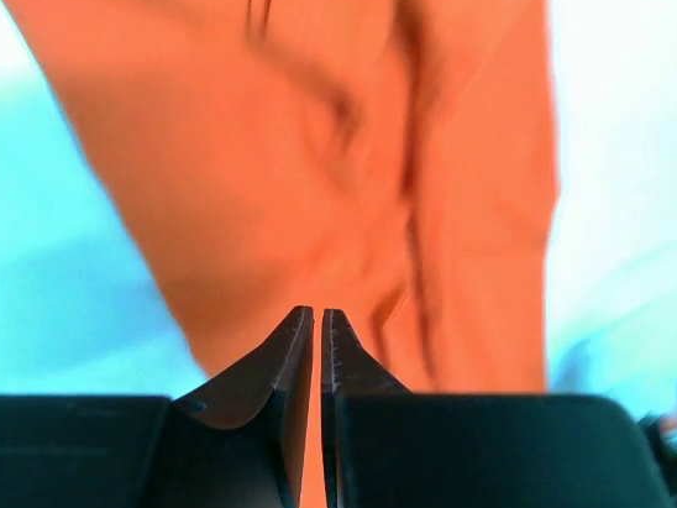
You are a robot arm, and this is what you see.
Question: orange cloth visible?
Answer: Yes

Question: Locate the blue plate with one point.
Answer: No blue plate visible

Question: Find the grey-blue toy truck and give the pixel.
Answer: No grey-blue toy truck in this image

